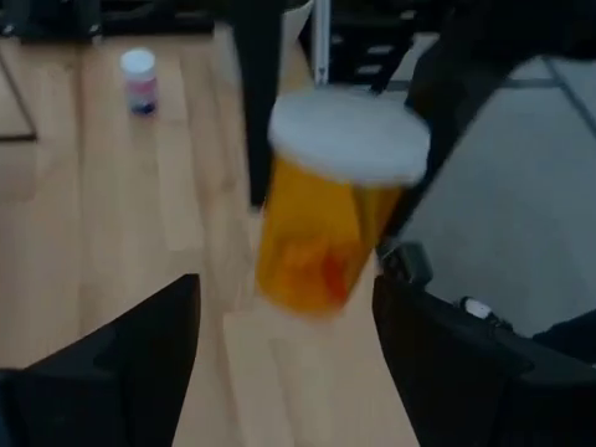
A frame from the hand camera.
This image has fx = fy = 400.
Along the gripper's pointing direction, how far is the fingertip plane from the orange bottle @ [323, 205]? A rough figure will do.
Around 0.01 meters.

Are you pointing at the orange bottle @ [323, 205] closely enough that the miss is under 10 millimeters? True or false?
False.

